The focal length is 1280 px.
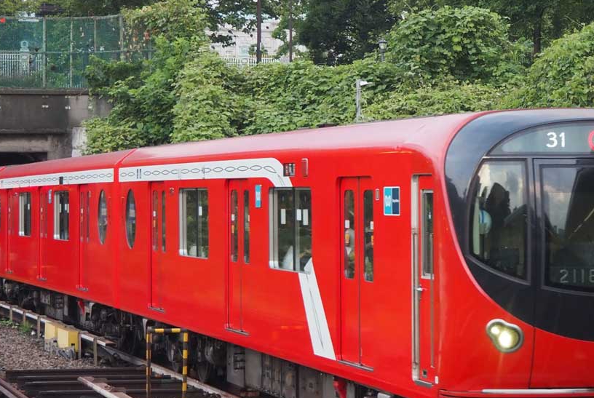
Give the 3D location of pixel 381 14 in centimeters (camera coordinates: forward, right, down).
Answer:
(6525, 427, -938)

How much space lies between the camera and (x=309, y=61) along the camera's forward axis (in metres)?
31.9

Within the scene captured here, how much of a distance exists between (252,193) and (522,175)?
4613mm

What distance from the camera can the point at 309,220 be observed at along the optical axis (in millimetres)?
11127

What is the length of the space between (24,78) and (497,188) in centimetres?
2765

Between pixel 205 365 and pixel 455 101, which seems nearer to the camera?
pixel 205 365

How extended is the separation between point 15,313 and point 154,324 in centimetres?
741

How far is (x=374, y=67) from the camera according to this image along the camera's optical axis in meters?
30.2

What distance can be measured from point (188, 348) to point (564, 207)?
750 centimetres

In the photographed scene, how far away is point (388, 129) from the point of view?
32.4 ft

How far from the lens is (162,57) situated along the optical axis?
33873 millimetres

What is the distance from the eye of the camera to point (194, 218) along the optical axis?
14434 mm

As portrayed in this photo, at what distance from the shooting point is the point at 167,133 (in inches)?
1266

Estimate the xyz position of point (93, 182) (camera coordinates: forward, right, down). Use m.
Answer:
(18.77, -2.95, -0.24)

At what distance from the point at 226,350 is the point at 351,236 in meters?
4.71

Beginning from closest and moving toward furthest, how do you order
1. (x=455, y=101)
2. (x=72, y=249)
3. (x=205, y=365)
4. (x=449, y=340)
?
(x=449, y=340) → (x=205, y=365) → (x=72, y=249) → (x=455, y=101)

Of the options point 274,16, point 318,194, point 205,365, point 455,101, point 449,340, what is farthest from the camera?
point 274,16

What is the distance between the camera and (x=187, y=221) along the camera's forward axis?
48.3 ft

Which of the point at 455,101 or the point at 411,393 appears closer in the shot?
the point at 411,393

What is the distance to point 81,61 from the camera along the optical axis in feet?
116

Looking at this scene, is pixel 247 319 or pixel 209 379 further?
pixel 209 379

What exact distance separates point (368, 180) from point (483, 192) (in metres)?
1.59

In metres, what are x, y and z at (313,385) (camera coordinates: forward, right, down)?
(12.02, 0.15, 1.75)
